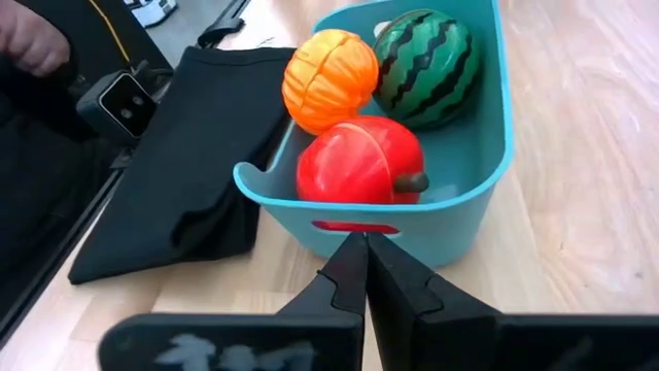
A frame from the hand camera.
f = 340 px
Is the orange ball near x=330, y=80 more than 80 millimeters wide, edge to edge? no
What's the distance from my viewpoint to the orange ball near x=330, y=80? 6.3 inches
